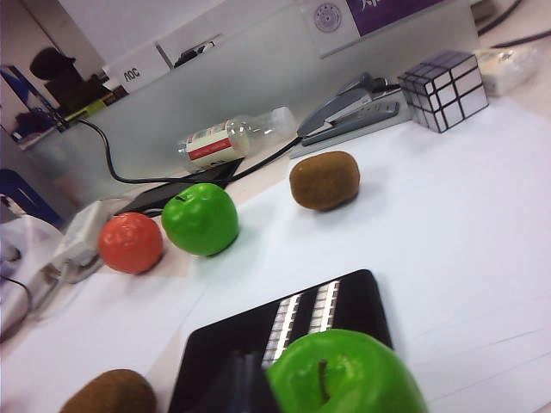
What is the depth value of the stapler @ column 353, row 107, in cm?
Answer: 49.5
How far left/right must the TCP travel to sit in line with the stapler @ column 353, row 107, in cm? Positive means left.
Answer: -9.2
